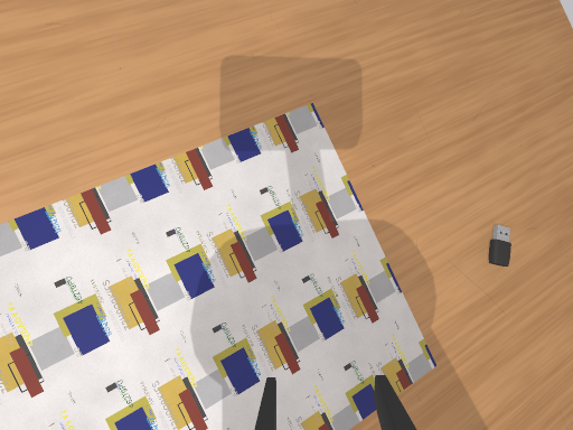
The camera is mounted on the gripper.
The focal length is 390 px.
What is the distance between the camera and the surface at (320, 410)? Answer in centimetres.
Answer:
around 25.5 cm
In the actual world, the plug at pixel (500, 246) is how far from the surface at (281, 271)? Answer in centimetres.
Answer:
around 17.6 cm
Depth to the plug at pixel (500, 246), please. Answer in centimetres.
Answer:
around 30.4 cm
Guess how far the surface at (206, 392) is from the lens. Answer in centimetres.
Answer:
around 23.6 cm
what's the real distance the surface at (320, 410) to the surface at (457, 206)
Answer in centimetres.
Answer:
around 18.1 cm
Range to the surface at (373, 236)? Answer in centimetres.
Answer:
around 28.2 cm
How much more distant from the viewpoint is the surface at (457, 206) than the surface at (281, 271)? Answer in centimetres.
Answer:
around 4.8 cm
Could you work out the distance between the surface at (206, 392) and the surface at (274, 115)? Answer in centimetres.
Answer:
around 18.3 cm
